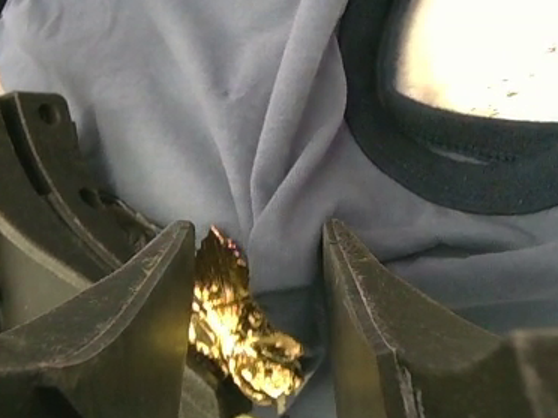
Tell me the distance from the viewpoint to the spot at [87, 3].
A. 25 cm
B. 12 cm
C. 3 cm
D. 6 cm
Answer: A. 25 cm
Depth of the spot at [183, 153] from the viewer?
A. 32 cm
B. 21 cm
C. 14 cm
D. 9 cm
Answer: B. 21 cm
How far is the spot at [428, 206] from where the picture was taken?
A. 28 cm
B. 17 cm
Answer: B. 17 cm
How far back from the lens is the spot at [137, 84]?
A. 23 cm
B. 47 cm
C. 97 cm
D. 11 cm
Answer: A. 23 cm
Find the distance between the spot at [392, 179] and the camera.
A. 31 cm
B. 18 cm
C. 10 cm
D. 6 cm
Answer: B. 18 cm
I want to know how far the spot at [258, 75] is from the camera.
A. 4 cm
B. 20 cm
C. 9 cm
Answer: B. 20 cm
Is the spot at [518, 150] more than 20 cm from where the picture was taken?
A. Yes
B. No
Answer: B. No
